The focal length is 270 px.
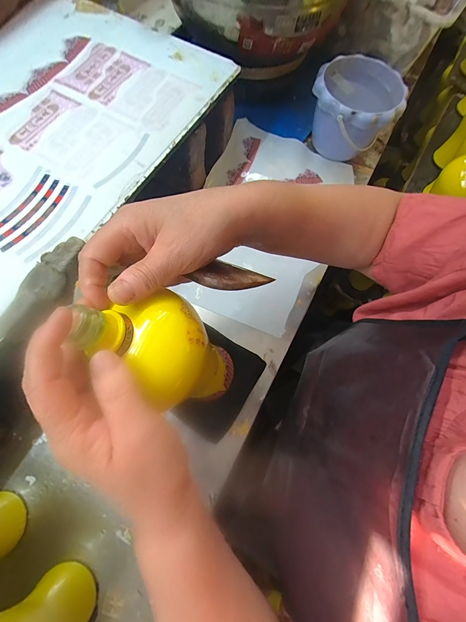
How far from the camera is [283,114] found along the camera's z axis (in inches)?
23.88

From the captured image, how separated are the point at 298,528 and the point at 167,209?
282 mm

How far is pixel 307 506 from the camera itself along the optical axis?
22.8cm

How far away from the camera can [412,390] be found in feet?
0.613

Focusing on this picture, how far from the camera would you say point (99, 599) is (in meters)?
0.320

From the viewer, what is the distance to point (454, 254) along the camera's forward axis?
0.734 feet

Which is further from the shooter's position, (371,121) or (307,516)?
(371,121)

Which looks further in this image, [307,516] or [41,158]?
[41,158]

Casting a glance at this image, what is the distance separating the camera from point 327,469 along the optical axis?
21.8cm

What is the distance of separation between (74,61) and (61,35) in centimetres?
7.5

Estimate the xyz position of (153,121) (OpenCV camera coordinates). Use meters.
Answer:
(-0.112, -0.265, 0.379)

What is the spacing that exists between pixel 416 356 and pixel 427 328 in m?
0.041

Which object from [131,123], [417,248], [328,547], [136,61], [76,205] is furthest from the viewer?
[136,61]

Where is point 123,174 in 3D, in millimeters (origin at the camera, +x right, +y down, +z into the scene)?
(-141, -175, 349)

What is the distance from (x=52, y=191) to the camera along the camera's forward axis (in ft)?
1.118

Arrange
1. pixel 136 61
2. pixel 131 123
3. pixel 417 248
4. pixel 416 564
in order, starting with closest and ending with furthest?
1. pixel 416 564
2. pixel 417 248
3. pixel 131 123
4. pixel 136 61

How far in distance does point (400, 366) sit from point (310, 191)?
160 millimetres

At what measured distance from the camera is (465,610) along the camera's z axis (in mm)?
145

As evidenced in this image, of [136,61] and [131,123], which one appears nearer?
[131,123]

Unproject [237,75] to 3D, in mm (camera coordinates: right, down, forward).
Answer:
(6, -368, 424)

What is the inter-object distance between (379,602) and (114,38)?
2.379 feet

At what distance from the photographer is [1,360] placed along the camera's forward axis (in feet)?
0.945

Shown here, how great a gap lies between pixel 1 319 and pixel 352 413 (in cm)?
32.9
